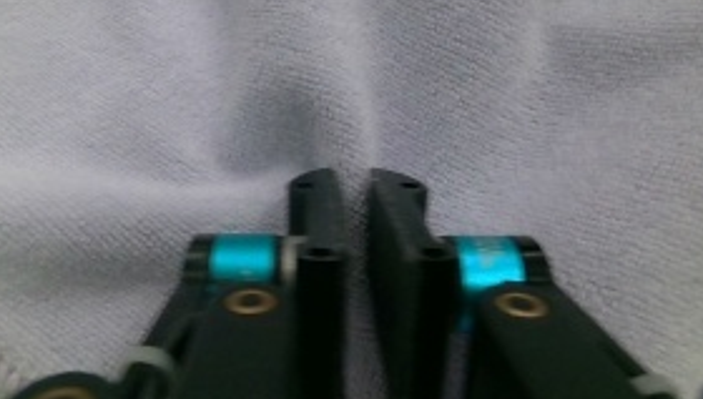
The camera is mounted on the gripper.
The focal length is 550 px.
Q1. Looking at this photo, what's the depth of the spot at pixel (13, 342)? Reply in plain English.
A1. 8.1 centimeters or so.

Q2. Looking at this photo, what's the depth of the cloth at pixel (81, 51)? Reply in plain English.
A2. 11.6 centimeters or so.

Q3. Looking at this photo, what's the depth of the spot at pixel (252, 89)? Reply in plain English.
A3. 11.4 centimeters or so.

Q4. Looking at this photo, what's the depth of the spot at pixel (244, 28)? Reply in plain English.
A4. 12.3 centimeters or so.

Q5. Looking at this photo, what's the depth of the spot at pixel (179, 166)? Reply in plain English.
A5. 10.3 centimeters or so.

